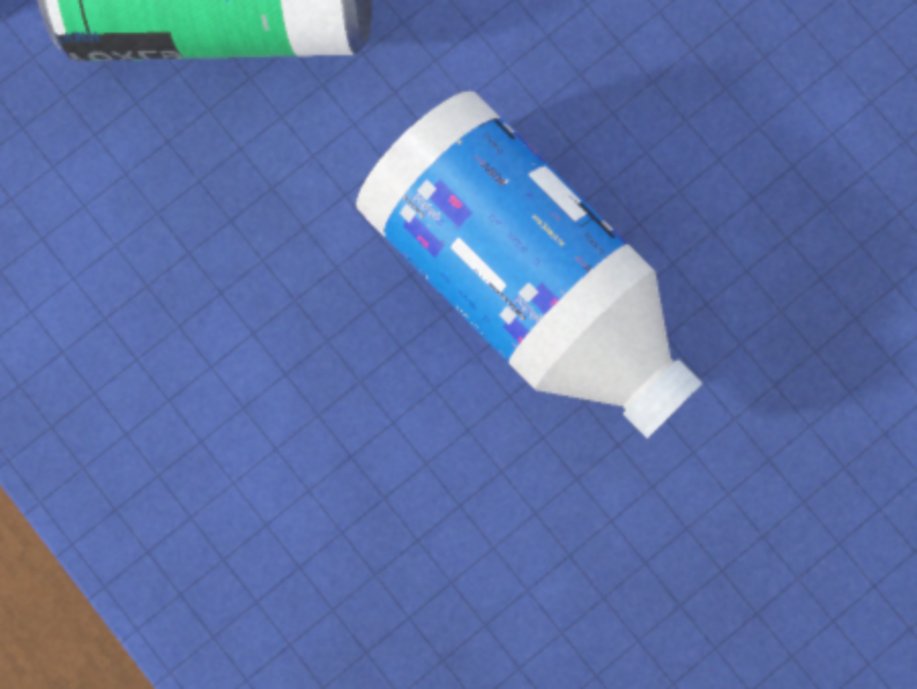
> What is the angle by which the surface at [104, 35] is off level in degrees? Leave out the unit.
65
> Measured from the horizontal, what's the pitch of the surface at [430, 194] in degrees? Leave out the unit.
20
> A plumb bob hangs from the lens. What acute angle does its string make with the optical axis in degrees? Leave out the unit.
9
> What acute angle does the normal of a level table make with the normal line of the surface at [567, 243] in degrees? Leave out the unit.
23
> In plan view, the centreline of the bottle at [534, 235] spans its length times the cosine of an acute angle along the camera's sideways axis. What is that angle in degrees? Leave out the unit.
46
